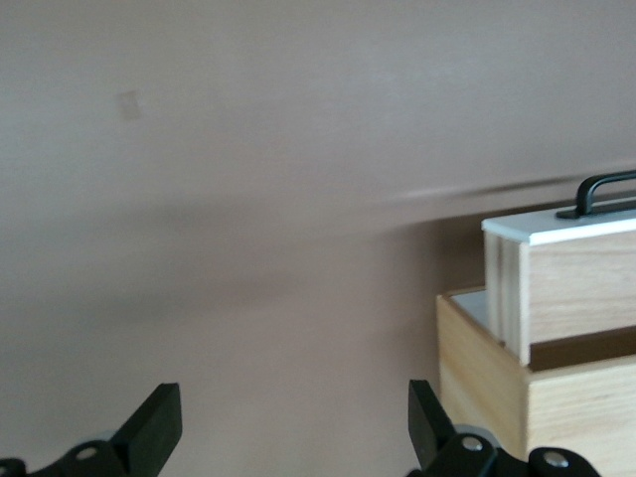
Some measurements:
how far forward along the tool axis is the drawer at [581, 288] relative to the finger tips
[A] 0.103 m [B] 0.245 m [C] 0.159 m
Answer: [B]
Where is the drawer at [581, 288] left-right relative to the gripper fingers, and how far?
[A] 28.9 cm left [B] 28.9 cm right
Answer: [B]
